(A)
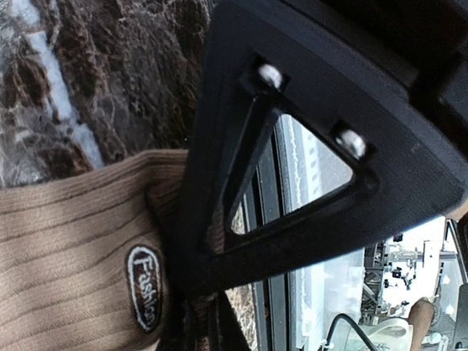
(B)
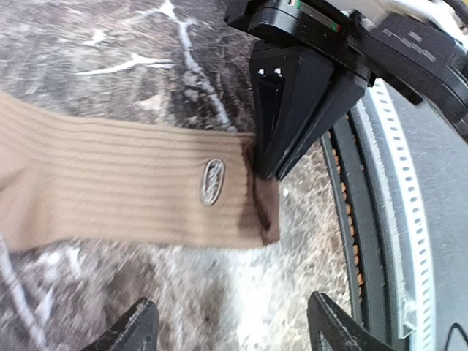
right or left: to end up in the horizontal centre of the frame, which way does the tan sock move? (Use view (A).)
right

